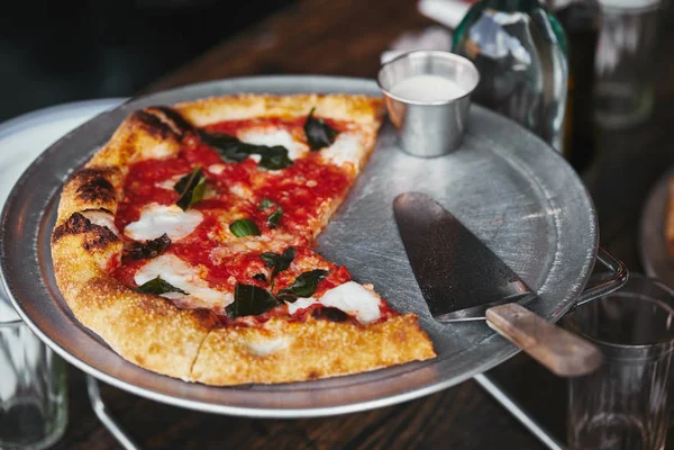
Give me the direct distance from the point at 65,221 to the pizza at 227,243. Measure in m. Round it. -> The point at 65,221 and the pizza at 227,243 are 0.10 m apart.
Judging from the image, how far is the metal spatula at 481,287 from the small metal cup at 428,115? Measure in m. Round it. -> The metal spatula at 481,287 and the small metal cup at 428,115 sit about 0.16 m from each other.
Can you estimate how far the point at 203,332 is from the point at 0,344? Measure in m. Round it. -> The real-world distance between the point at 0,344 and the point at 203,332 is approximately 0.20 m.
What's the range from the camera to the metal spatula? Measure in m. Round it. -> The metal spatula is at a depth of 0.81 m.
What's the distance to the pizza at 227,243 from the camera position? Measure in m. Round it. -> The camera sees the pizza at 227,243 at a depth of 0.87 m.
